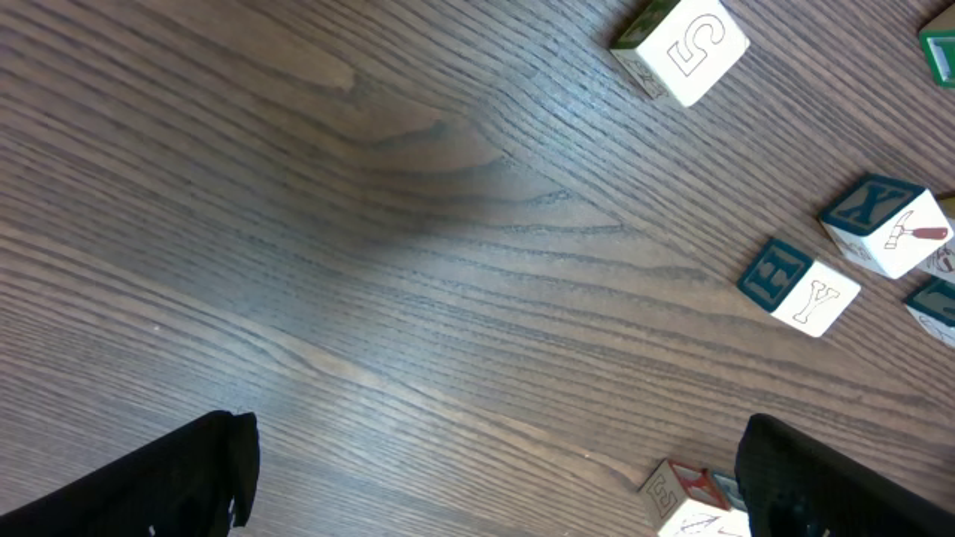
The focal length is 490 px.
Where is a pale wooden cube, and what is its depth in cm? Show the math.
Location: (887, 225)
Edge pixels: (856, 185), (919, 263)
Span in pixels = sqrt((919 - 856)**2 + (263 - 185)**2) = 100 px
Physical span ~ 4.2 cm
Depth = focal length * physical span / span in pixels = 490 * 4.2 / 100 = 20.6 cm
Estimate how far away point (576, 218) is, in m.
0.220
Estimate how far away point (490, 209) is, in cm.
21.4
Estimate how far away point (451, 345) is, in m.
0.240
